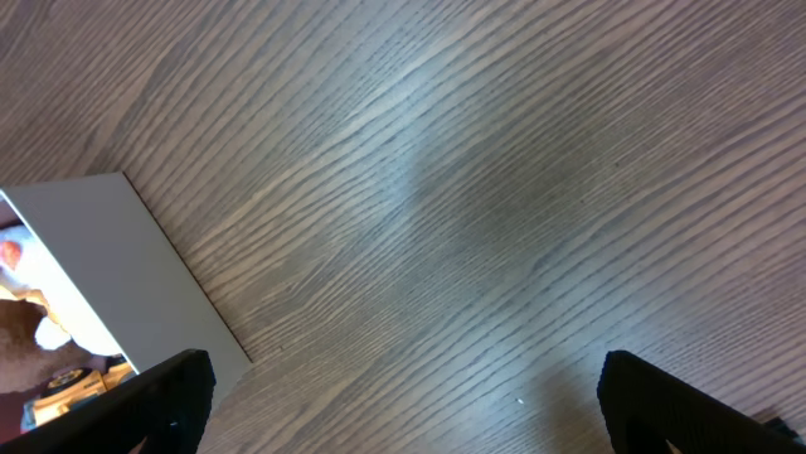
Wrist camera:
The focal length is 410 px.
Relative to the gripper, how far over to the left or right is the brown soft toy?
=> Left: 0.273 metres
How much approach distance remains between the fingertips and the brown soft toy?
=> 0.155 metres
